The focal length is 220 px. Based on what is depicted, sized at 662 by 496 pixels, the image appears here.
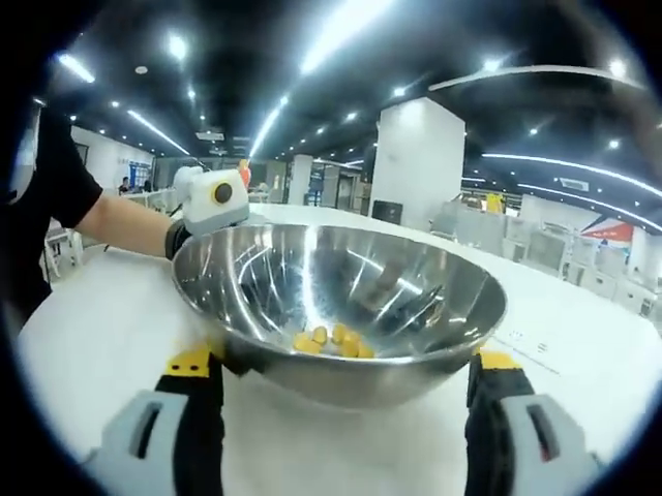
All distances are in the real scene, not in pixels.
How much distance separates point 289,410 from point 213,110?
5.580 metres

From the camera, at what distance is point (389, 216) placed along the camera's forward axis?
2818mm

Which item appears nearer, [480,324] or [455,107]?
[480,324]

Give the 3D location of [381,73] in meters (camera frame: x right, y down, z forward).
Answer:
(0.581, -2.535, 2.361)

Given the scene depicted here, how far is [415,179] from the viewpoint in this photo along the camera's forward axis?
8.948ft

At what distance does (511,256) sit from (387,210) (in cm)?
169.4

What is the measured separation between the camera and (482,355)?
0.270 feet

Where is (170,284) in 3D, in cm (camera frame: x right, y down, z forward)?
(-22.5, 4.7, 22.1)

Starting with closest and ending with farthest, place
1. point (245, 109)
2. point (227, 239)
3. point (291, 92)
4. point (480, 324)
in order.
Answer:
point (480, 324), point (227, 239), point (291, 92), point (245, 109)

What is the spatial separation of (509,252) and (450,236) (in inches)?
25.34

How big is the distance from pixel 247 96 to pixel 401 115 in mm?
2931

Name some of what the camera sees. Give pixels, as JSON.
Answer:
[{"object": "white table", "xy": [93, 330]}]

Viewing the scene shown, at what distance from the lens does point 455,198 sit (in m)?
2.340

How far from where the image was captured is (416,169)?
106.61 inches

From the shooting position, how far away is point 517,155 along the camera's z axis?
3352 millimetres

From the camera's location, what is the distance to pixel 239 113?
3882 mm

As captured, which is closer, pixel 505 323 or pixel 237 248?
pixel 237 248

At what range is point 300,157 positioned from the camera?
5.672 metres
